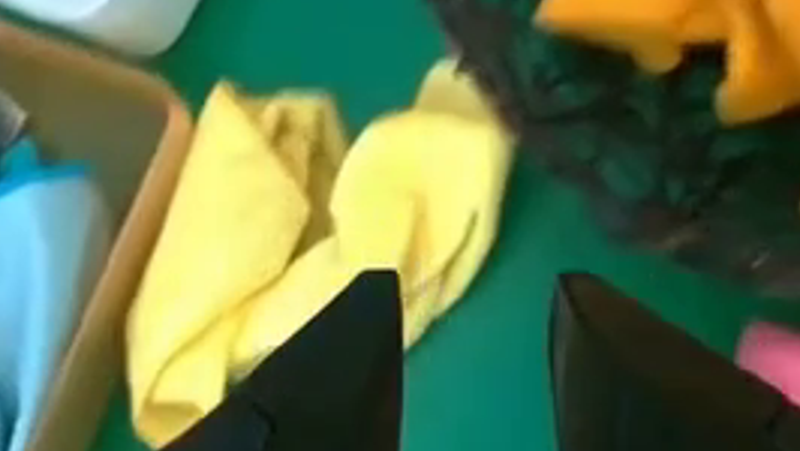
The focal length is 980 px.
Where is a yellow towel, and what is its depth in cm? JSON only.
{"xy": [299, 214], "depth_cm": 39.1}
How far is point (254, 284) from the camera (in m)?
0.380
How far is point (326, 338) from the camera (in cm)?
8.6
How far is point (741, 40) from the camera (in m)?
0.357
